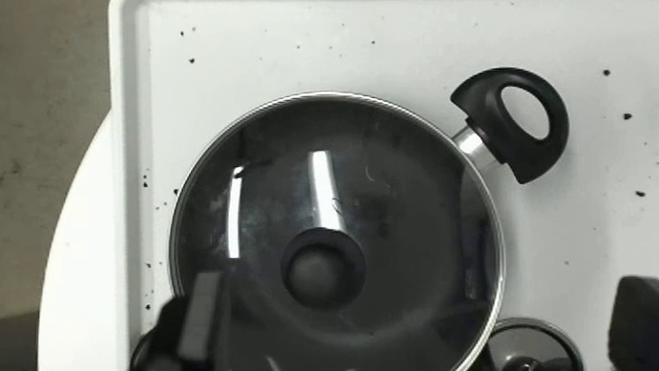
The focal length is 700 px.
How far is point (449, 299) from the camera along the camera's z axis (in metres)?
0.526

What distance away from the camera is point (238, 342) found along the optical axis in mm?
554

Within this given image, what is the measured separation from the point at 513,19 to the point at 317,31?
0.159m

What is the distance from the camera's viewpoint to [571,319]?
60.0 centimetres

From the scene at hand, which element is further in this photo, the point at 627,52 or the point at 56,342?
the point at 56,342

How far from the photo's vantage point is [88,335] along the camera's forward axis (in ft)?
2.212

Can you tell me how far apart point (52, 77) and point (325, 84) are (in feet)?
3.257

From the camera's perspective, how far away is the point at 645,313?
150mm

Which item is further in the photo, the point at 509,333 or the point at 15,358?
the point at 15,358

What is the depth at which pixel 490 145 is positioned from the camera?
0.488 meters

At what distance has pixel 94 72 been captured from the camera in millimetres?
1398

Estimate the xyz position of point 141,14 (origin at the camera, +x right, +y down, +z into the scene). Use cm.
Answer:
(-16.5, -14.9, 61.3)

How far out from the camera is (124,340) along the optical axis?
646 mm

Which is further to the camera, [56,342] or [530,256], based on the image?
[56,342]

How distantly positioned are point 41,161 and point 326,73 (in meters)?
1.029

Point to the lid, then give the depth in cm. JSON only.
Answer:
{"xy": [408, 257], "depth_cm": 52.6}

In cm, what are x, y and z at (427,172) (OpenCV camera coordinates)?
(6.9, -0.9, 50.2)

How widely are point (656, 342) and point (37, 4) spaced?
1466 mm
